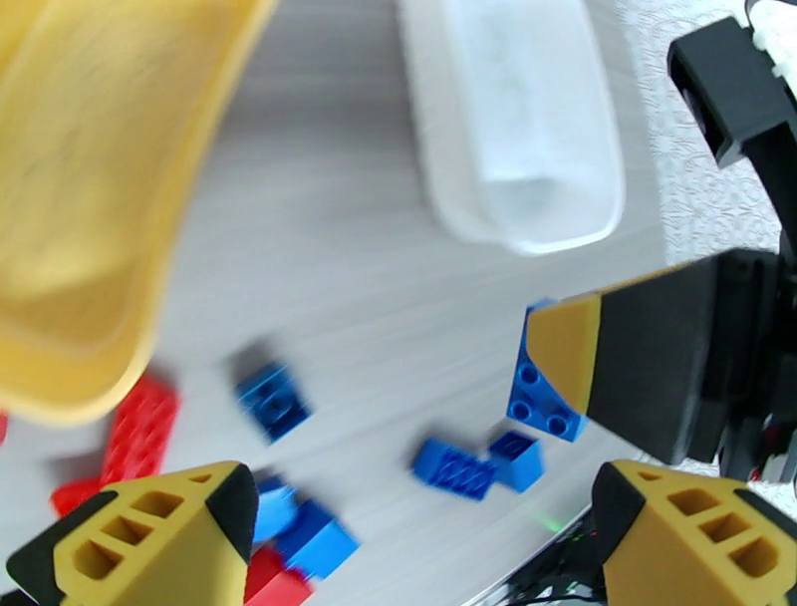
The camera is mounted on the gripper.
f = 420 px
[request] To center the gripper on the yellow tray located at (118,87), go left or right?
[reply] Left.
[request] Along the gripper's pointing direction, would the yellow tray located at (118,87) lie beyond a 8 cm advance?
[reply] Yes.
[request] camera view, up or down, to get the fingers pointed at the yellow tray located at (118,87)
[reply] Up.
